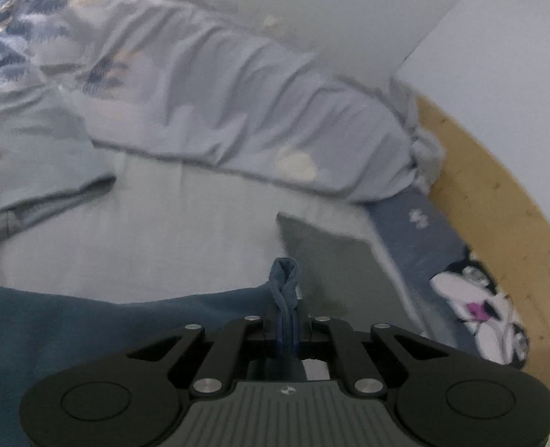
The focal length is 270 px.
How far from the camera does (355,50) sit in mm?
1025

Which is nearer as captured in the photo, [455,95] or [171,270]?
[171,270]

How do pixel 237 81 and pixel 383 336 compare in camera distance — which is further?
pixel 237 81

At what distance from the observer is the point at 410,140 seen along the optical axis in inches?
29.32

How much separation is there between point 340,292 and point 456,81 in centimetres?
111.1

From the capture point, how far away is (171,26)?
46.3cm

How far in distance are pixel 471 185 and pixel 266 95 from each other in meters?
0.721

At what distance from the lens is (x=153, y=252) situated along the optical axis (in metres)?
0.264

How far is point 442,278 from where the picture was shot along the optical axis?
0.520 metres

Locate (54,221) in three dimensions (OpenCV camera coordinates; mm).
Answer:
(-220, -6, 207)

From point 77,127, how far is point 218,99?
12.15 inches

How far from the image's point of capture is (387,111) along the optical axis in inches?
32.03

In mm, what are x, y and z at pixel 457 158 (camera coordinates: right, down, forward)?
(648, -245, 806)

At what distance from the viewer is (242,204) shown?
41.5 cm

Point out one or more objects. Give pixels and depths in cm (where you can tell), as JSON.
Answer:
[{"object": "rumpled duvet", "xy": [236, 110], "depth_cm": 55.1}, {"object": "blue garment", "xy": [72, 334]}, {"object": "folded grey-green garment", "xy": [331, 260], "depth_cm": 39.2}, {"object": "white sheet", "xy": [185, 245], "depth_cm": 29.7}, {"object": "dog-print pillow", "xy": [478, 312], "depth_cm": 42.2}]

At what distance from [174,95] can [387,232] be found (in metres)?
0.584

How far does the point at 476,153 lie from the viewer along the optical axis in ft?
2.439

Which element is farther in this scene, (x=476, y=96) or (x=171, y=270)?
(x=476, y=96)
